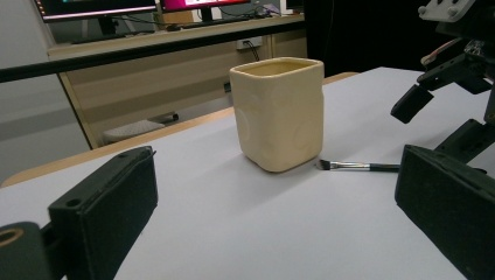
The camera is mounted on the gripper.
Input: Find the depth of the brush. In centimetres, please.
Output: 27.5 cm
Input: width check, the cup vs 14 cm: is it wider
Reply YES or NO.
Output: NO
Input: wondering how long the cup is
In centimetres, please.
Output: 13.7 cm
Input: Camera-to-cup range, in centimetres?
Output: 24.8 cm
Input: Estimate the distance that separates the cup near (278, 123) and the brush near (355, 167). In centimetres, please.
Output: 10.2 cm
